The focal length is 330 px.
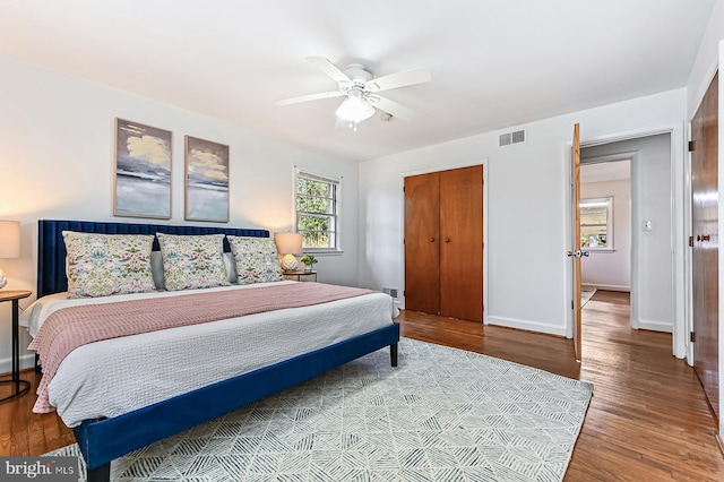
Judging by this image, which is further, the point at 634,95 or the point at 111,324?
the point at 634,95

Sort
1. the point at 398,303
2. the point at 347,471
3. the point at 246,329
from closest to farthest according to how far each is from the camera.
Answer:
the point at 347,471
the point at 246,329
the point at 398,303

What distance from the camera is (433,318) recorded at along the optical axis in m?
4.59

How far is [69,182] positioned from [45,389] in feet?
7.67

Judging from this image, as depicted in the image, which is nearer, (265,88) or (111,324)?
(111,324)

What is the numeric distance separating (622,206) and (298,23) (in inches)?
309

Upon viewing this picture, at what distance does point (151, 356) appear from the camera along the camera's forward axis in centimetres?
145

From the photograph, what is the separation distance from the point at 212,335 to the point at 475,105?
324 centimetres

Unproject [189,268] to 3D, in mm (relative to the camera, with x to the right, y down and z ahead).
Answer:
(-1569, 252, 3027)

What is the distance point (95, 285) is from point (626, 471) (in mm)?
3417

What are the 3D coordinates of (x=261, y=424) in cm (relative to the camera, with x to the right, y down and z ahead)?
(-57, 105, 190)

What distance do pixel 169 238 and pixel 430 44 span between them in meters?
2.77

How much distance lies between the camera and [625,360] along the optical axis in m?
2.98

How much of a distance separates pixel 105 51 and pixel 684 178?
4.89 m

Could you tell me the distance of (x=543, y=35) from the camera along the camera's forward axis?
2.28 meters

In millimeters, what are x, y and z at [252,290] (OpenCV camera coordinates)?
(-931, 420, 2840)

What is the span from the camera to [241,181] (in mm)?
4160

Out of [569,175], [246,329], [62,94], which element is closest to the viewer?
[246,329]

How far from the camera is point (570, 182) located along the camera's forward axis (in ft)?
12.0

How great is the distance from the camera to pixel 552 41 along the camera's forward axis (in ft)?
7.70

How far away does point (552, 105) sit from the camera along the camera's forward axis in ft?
11.4

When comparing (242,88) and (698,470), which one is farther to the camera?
(242,88)

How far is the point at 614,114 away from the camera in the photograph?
3.43 m
